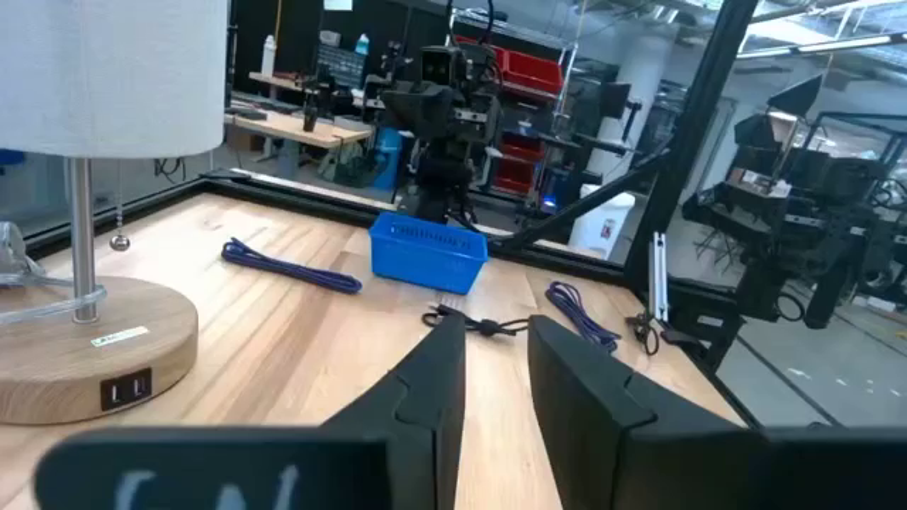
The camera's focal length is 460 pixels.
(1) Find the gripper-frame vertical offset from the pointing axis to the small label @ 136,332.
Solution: down 4.1 in
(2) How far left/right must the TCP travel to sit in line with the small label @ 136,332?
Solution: left 9.4 in
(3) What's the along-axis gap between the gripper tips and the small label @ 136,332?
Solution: 7.4 in
